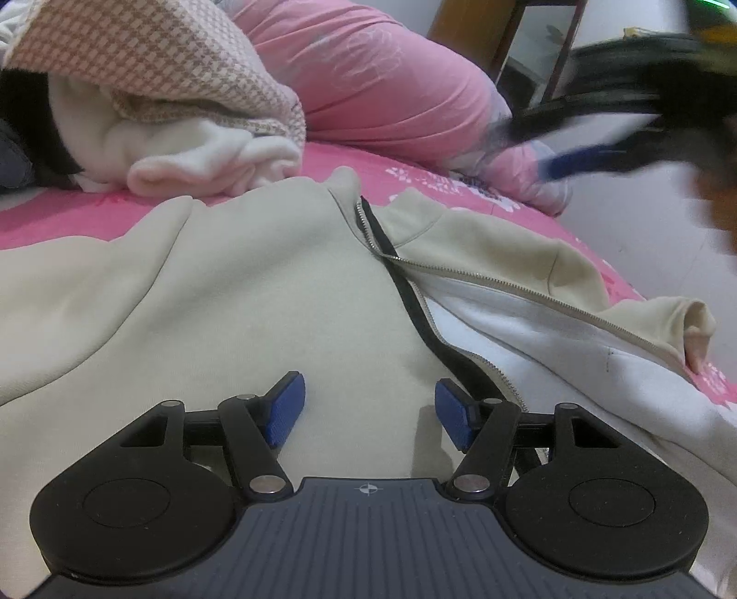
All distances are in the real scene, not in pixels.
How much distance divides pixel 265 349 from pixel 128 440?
81 mm

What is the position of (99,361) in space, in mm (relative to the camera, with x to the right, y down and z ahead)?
(-101, 22, 97)

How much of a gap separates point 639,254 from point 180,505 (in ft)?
5.362

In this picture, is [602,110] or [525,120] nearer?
[602,110]

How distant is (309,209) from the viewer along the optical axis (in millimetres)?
235

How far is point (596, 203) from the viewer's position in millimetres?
1344

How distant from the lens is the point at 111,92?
0.205 meters

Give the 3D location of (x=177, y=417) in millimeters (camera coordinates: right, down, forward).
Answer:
(-53, 32, 80)

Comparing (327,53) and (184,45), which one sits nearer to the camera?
(184,45)

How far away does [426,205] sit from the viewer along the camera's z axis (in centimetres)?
33.4

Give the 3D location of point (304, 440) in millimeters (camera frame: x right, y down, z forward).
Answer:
(-25, 51, 118)

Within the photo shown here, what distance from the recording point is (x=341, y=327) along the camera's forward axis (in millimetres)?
179

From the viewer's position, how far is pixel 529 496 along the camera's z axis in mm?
53

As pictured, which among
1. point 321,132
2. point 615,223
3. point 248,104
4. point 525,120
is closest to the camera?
point 525,120

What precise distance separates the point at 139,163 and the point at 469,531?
12.27 inches

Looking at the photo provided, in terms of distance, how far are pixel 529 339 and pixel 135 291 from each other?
0.715 feet

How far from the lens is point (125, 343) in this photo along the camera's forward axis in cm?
11.0

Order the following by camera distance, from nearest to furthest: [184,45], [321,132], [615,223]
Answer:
1. [184,45]
2. [321,132]
3. [615,223]

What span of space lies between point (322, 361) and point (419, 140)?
551mm

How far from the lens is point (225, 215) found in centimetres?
19.8

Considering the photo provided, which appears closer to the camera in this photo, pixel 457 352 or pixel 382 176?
pixel 457 352

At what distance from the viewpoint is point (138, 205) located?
23.1 centimetres

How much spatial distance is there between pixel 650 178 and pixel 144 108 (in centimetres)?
169.5
